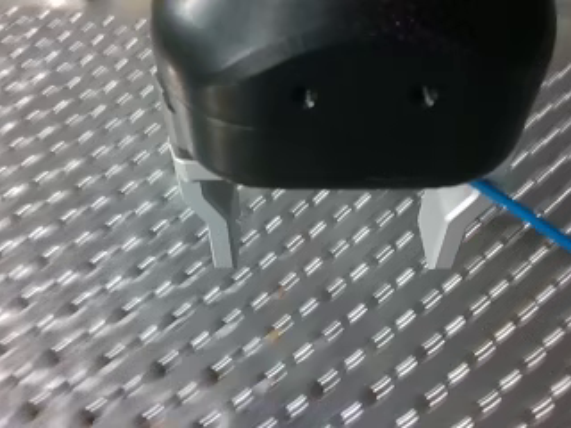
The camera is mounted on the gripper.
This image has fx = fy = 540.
What is the depth value of pixel (307,275)? Use m. -> I'd say 0.232 m.
Which one's nearer, pixel (530,277) or pixel (131,65)? -> Pixel (530,277), by the look of it.
camera to pixel (129,200) distance pls
Use m. -> I'd say 0.252 m.
Okay, pixel (90,139) versus pixel (175,266): which one's closer to the camera? -> That would be pixel (175,266).
